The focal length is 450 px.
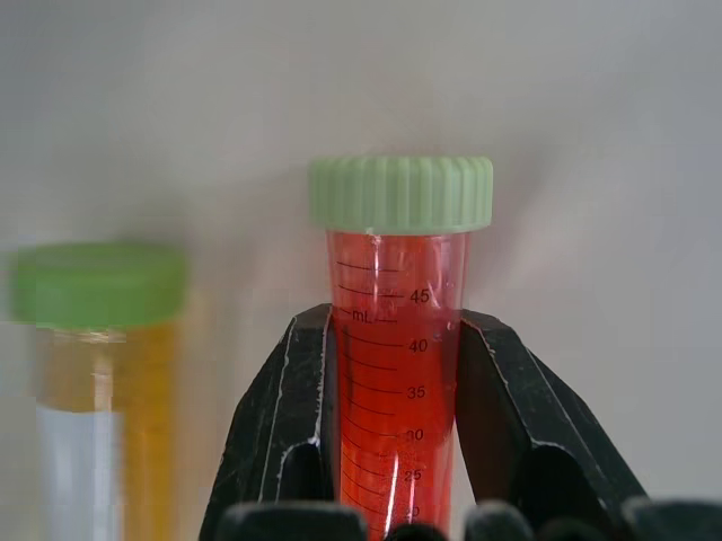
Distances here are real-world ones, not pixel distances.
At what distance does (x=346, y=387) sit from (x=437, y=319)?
0.92 inches

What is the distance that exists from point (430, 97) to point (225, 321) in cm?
7.6

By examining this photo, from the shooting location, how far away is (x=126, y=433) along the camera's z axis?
0.108 meters

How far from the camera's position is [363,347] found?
84 millimetres

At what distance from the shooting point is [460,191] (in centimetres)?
7.6

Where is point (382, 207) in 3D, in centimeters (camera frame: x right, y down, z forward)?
(0.5, -1.0, 7.6)

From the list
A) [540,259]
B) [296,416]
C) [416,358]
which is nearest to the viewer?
[296,416]

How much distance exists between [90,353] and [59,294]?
0.051ft

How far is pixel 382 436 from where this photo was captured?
3.47 inches

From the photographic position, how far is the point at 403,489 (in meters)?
0.092

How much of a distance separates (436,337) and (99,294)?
2.76 inches

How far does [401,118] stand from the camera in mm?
105

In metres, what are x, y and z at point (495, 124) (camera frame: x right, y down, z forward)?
(0.032, -0.033, 0.103)

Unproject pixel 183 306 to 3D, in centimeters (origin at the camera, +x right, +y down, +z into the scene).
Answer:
(-4.6, 1.0, 11.8)

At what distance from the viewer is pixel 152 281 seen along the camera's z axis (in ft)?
0.329

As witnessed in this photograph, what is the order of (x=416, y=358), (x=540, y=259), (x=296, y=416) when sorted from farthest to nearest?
1. (x=540, y=259)
2. (x=416, y=358)
3. (x=296, y=416)

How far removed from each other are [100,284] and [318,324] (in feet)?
0.156

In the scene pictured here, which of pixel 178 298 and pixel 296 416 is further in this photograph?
pixel 178 298

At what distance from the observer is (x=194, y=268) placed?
11.6 centimetres

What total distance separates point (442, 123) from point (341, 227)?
1.68 inches

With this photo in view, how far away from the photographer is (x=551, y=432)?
0.060 meters

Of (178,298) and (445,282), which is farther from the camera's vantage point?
(178,298)
